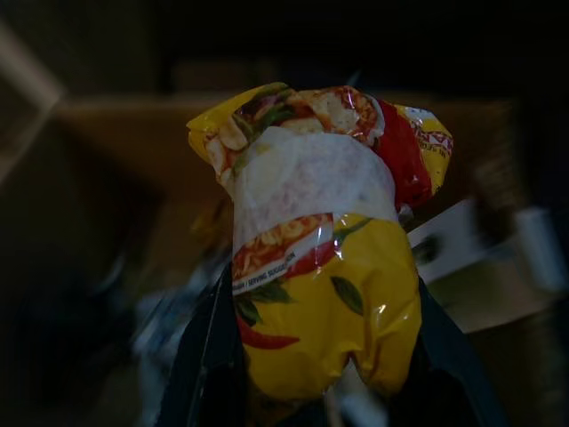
Q: Is the surface at (502, 245) or is the surface at (343, 184) the farther one from the camera?
A: surface at (502, 245)
Q: The surface at (268, 297) is how far from the camera? Measure in metres. A rough figure will do. Just the number.
A: 0.07
Q: the surface at (199, 364) further than 0.04 meters from cam
Reply YES or NO.
A: YES
Q: How far away does the surface at (298, 132) sit from the point where this was shot? Measure in metres. A rough figure will do. Just the number.
A: 0.08
Q: Has the surface at (442, 317) got more than 0.03 meters of space between it and the camera? Reply YES or NO.
A: YES
Q: Based on this photo, what's the distance between the surface at (298, 132) and the surface at (502, 245)? Measure in metres. A rough figure will do. Just the number.
A: 0.18
Q: Any idea how far the surface at (199, 364) is from the surface at (442, 317)? Measure in metres. A rough figure will do. Just the number.
A: 0.05
